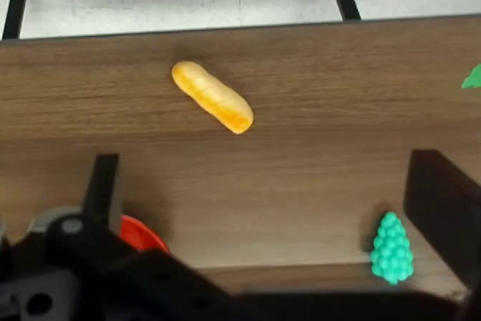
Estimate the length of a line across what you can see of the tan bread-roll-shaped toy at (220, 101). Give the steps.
True span ≈ 9.7 cm
Endpoints: (175, 65), (250, 125)
Apparent span = sqrt((250 - 175)^2 + (125 - 65)^2) = 96 px
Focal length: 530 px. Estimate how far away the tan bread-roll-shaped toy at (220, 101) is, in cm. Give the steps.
Depth = focal length * true span / apparent span = 530 * 9.7 / 96 = 53.6 cm
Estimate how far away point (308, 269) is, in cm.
62.2
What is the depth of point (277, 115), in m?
0.555
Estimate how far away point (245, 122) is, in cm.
52.9
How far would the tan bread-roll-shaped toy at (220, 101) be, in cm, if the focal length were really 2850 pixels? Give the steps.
Depth = focal length * true span / apparent span = 2850 * 9.7 / 96 = 288.0 cm
